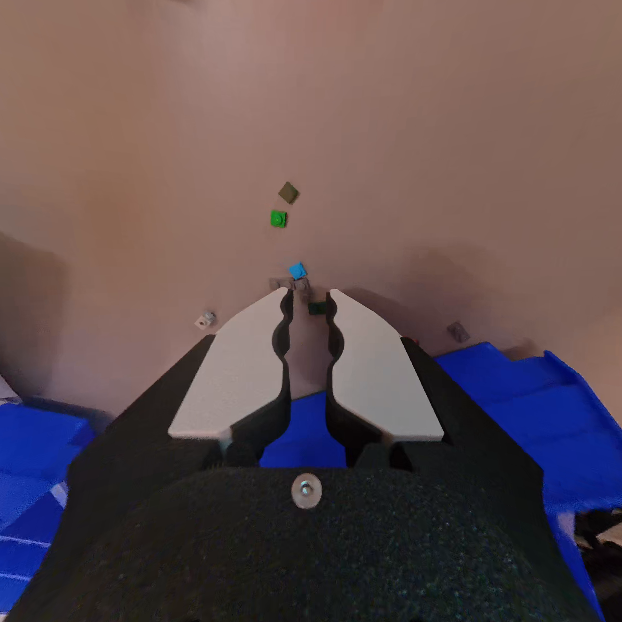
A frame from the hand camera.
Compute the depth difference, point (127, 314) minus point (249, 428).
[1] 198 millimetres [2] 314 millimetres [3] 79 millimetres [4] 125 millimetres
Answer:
[4] 125 millimetres
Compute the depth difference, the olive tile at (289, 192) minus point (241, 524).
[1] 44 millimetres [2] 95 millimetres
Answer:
[2] 95 millimetres
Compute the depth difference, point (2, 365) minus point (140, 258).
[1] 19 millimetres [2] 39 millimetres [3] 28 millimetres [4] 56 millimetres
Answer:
[4] 56 millimetres
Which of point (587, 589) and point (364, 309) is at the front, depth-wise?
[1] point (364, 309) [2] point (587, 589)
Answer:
[1] point (364, 309)
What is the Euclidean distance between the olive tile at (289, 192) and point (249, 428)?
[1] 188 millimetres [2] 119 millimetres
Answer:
[2] 119 millimetres
